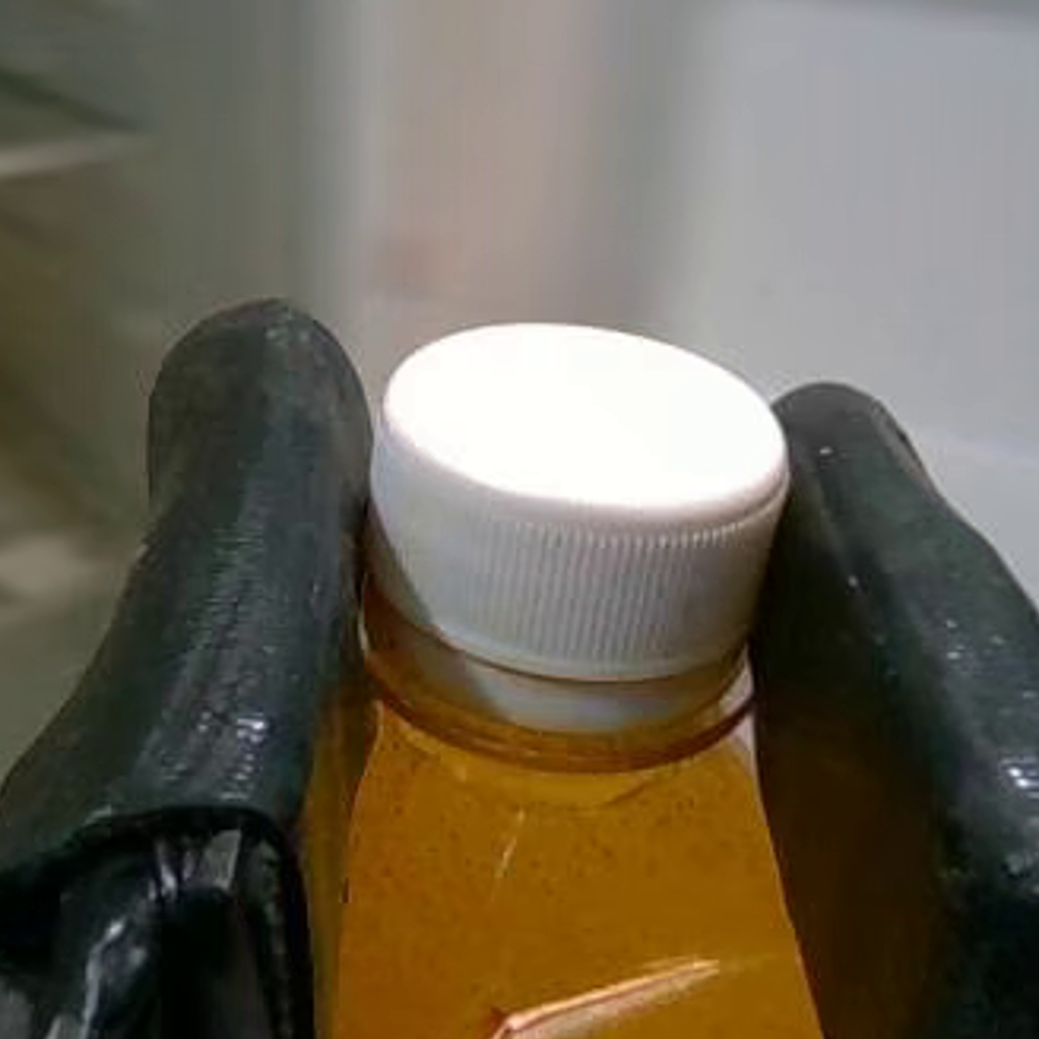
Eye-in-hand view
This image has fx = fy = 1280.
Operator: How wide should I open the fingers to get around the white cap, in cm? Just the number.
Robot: 2.5
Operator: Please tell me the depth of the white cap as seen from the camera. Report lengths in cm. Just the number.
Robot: 7.6
